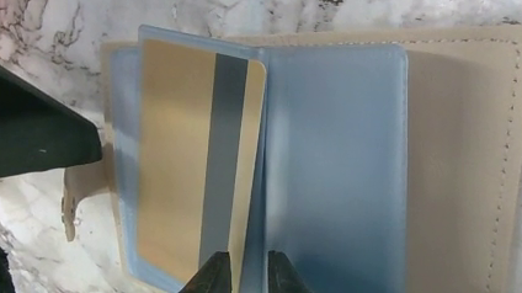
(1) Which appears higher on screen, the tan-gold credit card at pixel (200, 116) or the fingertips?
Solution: the tan-gold credit card at pixel (200, 116)
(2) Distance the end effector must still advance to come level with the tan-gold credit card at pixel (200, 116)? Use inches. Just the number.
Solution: 1.7
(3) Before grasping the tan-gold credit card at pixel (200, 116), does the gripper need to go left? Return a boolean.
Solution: true
